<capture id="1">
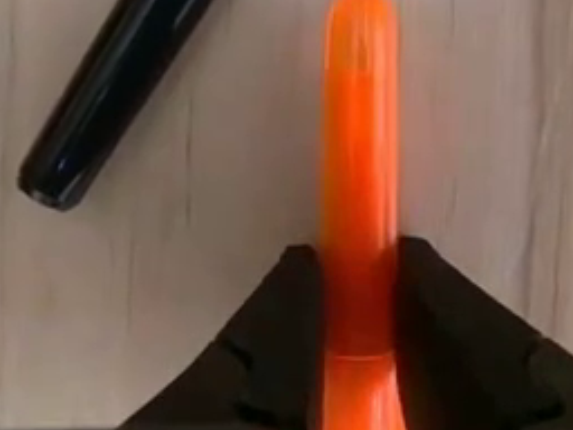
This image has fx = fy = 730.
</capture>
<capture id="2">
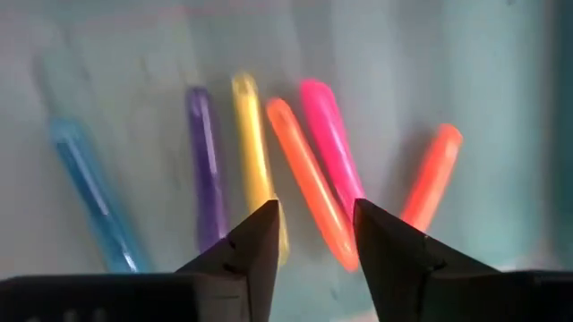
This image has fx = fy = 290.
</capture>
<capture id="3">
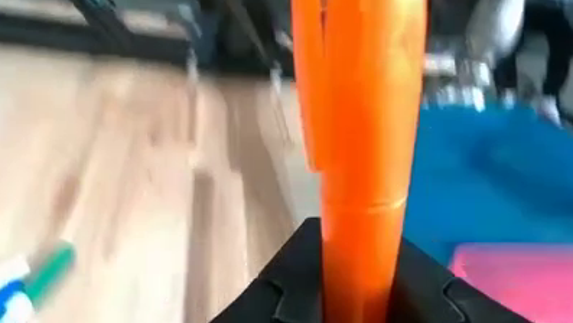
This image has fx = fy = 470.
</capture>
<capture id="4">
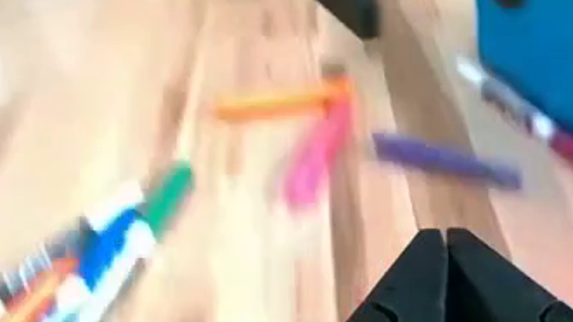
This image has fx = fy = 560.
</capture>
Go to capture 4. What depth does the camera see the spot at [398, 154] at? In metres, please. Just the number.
0.325
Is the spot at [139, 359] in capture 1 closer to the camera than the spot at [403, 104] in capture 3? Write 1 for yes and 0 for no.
0
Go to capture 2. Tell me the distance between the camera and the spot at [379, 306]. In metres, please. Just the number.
0.084
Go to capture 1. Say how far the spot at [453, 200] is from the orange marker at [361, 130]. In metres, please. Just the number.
0.013
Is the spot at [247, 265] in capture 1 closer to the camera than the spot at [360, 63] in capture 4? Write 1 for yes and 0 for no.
1
